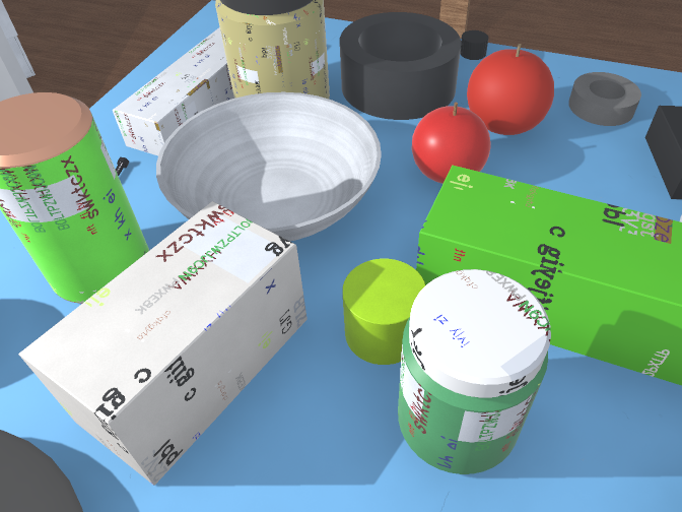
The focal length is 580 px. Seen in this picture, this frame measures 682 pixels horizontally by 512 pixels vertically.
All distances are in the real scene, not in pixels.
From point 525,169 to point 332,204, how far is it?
0.543 feet

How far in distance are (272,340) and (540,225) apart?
0.174m

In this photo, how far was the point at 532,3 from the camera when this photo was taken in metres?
2.192

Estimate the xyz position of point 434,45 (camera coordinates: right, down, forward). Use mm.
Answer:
(89, -200, 546)

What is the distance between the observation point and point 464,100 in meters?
0.543

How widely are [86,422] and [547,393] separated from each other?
253mm

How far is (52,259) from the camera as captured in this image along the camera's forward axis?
0.360m

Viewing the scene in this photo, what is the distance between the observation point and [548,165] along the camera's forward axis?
475 millimetres

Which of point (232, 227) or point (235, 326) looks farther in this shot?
point (232, 227)

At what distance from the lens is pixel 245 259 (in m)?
0.319

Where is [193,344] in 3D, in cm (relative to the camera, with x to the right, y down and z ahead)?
(-7.1, 4.3, 28.6)

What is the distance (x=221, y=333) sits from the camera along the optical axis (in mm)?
302

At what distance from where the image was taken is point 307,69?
486mm

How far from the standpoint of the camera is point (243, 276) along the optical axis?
0.311m

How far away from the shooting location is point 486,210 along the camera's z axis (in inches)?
13.56

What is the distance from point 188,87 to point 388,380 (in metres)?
0.310

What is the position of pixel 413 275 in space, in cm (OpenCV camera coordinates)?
(4.3, 1.2, 34.4)

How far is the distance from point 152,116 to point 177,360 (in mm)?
263

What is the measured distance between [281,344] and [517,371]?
168 millimetres
